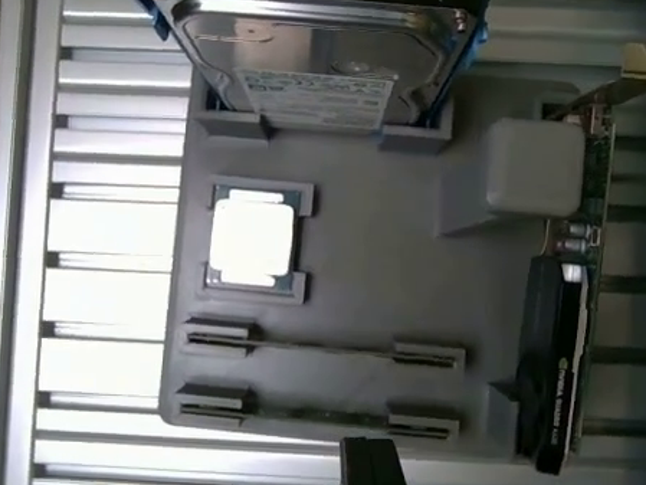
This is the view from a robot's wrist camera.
* **distance from camera to pixel (392, 169):** 31 cm
* **distance from camera to pixel (235, 76):** 23 cm
* **distance from camera to pixel (304, 271):** 31 cm
* **distance from camera to pixel (240, 20):** 18 cm
* **distance from camera to pixel (363, 15):** 17 cm
* **distance from camera to pixel (387, 458):** 14 cm
